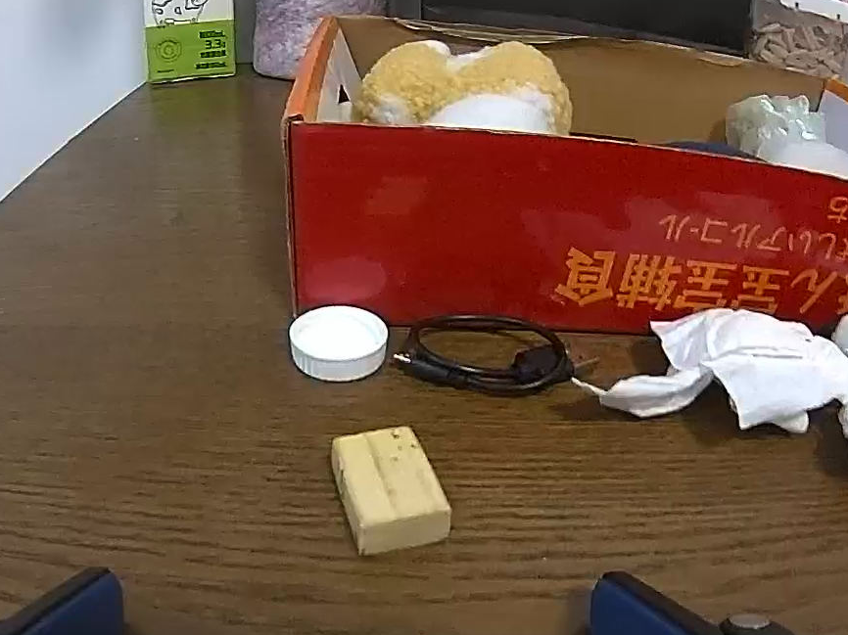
Query: Suppose a depth sensor read the tan block at <391, 491> as exactly as far away as the plush toy, and the reading for the plush toy was accurate. Was the reading for the tan block at <391, 491> too low or too high?
a) too low
b) too high
Result: b)
Query: If they were matching objects, which would take up fewer pixels in this wrist-camera shot, the tan block at <391, 491> or the plush toy?
a) the plush toy
b) the tan block
Result: a)
Query: Which way, right or left in the camera's view, would the crumpled tissue move if kicked on the side turned toward the white lid?
a) left
b) right
Result: b)
Query: Sliding the crumpled tissue straight sideways in the image until it meets the plush toy, which direction would it travel: right or left?
a) left
b) right
Result: a)
